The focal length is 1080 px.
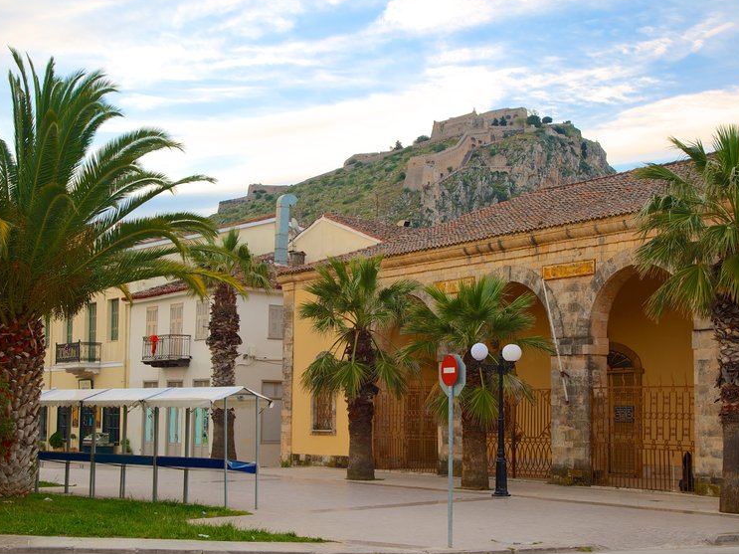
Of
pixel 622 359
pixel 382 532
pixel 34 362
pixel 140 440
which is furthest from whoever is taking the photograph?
pixel 140 440

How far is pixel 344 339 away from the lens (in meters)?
25.2

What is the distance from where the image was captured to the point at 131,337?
41.8 meters

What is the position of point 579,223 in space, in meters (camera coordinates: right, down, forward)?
(4.65, -1.19, 23.92)

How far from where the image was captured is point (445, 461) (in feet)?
90.6

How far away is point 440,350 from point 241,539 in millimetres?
13986

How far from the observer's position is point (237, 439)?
3729 cm

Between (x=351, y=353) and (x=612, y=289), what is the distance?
609 centimetres

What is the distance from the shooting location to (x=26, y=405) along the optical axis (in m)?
18.0

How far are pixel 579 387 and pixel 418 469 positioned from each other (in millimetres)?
7109

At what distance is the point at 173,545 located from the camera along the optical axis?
12909 mm

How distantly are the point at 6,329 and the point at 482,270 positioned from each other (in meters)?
12.7

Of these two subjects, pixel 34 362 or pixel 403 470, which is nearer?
pixel 34 362

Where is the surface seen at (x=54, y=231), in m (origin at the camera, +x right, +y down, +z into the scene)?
(-5.15, -0.75, 17.50)

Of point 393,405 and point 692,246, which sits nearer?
point 692,246

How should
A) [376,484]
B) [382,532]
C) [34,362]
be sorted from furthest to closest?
[376,484] > [34,362] > [382,532]

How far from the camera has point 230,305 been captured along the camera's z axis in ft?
109

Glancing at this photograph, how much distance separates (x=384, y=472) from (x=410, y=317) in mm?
6920

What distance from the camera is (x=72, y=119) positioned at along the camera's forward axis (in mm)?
17835

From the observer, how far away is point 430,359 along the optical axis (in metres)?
30.4

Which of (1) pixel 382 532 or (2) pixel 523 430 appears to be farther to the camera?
(2) pixel 523 430

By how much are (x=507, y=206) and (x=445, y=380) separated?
17.9 m

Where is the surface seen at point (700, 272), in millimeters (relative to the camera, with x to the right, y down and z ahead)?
(5204, -78, 17009)
